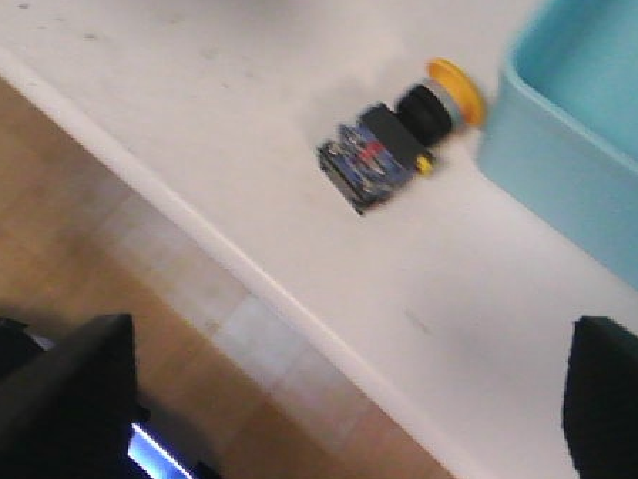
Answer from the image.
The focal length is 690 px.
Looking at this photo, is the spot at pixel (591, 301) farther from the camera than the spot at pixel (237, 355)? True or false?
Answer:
false
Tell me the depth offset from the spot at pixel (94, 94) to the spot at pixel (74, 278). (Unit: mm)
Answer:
767 millimetres
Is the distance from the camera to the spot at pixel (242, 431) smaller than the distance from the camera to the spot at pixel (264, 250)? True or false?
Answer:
false
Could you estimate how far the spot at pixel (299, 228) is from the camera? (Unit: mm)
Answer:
346 millimetres
